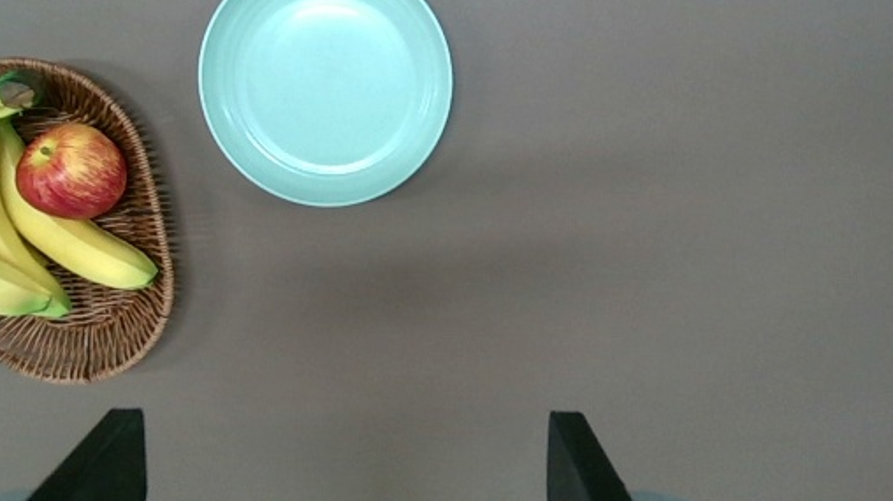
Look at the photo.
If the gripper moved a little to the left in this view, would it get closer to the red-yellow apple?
Yes
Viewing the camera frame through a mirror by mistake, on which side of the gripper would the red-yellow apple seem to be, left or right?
Right
